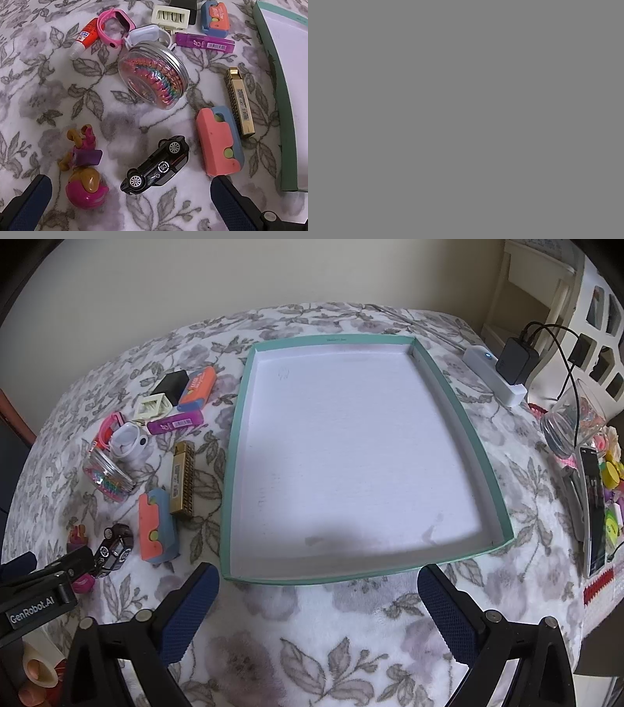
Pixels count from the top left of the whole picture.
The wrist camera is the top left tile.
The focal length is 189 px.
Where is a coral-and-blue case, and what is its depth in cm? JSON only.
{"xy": [219, 145], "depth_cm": 16.6}
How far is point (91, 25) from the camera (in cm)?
24.6
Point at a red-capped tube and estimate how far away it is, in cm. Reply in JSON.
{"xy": [85, 38], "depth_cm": 24.1}
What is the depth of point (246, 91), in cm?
19.9
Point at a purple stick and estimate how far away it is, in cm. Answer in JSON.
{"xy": [204, 44], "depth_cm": 21.7}
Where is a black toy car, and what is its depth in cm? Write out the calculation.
Position in the image: (157, 165)
Edges: (128, 194), (185, 140)
Apparent size = √((185 − 128)² + (194 − 140)²) = 79 px
Physical size ≈ 6.9 cm
Depth = focal length × physical size / apparent size = 189 × 6.9 / 79 = 16.5 cm
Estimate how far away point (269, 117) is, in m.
0.184
